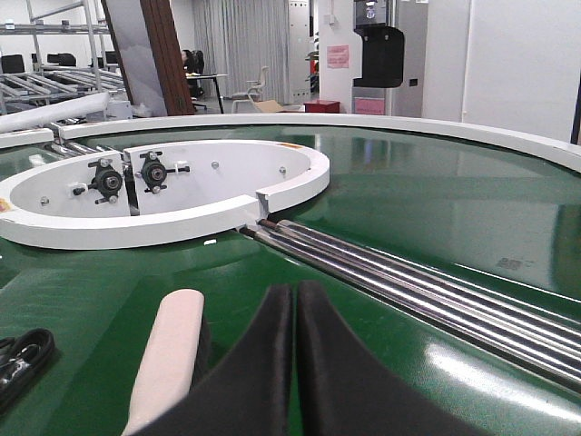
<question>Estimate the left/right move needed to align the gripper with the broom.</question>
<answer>left by 8.1 centimeters</answer>
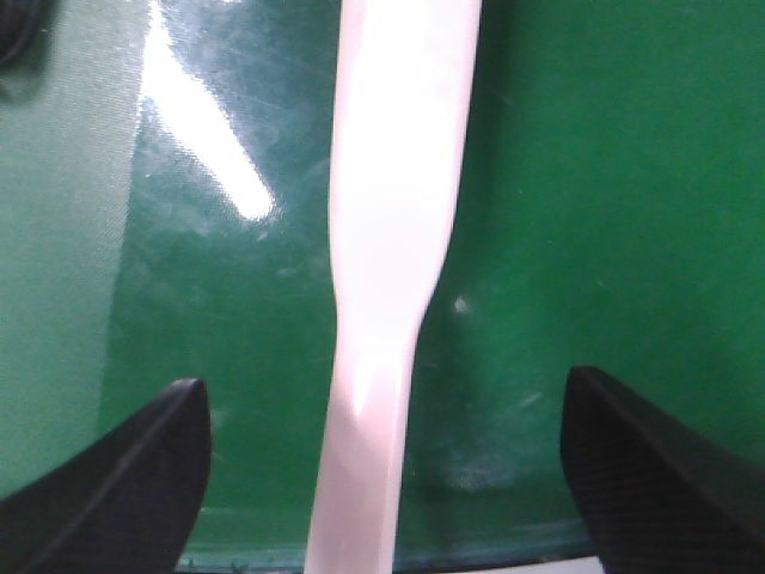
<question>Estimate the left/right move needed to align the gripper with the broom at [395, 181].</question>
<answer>right by 0.4 centimeters</answer>
